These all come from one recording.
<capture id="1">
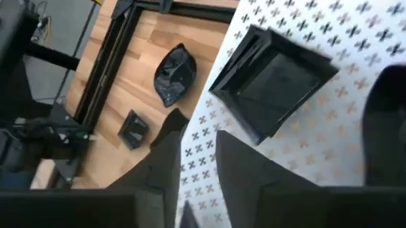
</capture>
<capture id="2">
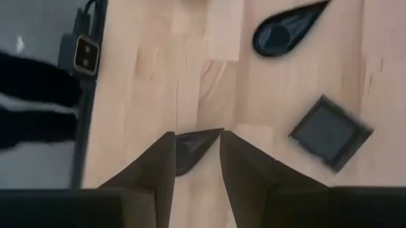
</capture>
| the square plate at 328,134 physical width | 2.5 in |
